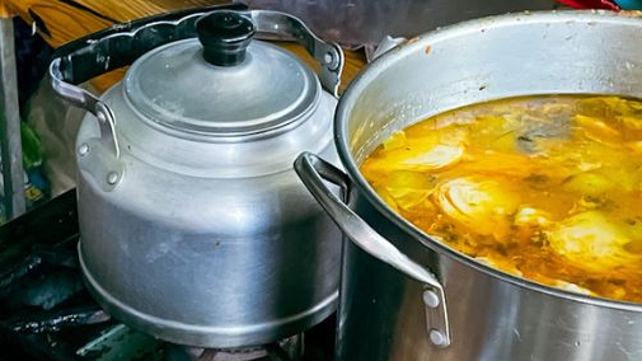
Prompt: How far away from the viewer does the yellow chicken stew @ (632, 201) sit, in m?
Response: About 1.29 metres from the camera.

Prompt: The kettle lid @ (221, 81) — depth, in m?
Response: The kettle lid @ (221, 81) sits about 1.31 metres away.

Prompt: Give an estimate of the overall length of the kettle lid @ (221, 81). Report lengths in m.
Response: It's about 0.14 metres long.

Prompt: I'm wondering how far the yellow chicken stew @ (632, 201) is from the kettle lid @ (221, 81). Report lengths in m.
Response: Approximately 0.29 metres.

